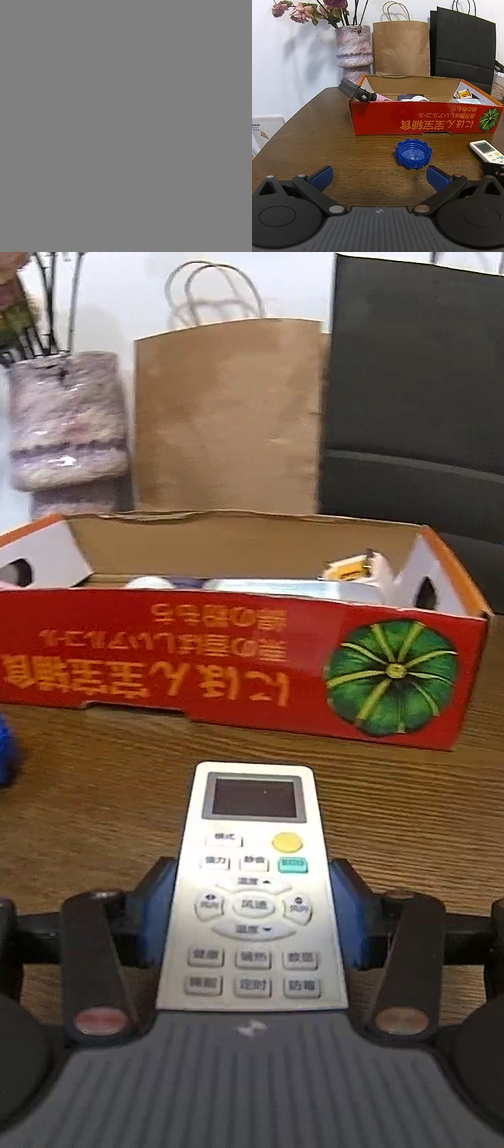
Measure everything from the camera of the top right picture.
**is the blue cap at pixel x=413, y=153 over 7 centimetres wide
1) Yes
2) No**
2)

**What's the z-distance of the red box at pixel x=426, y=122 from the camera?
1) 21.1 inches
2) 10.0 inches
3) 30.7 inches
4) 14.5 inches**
2)

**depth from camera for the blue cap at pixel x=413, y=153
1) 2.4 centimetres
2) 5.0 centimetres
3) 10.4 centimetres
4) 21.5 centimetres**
4)

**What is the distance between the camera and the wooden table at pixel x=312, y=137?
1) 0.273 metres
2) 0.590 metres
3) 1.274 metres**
1)

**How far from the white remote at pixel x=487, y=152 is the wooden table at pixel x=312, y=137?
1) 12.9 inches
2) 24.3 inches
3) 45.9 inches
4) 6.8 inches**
1)

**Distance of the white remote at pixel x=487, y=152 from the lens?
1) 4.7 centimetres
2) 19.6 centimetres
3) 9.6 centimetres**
2)

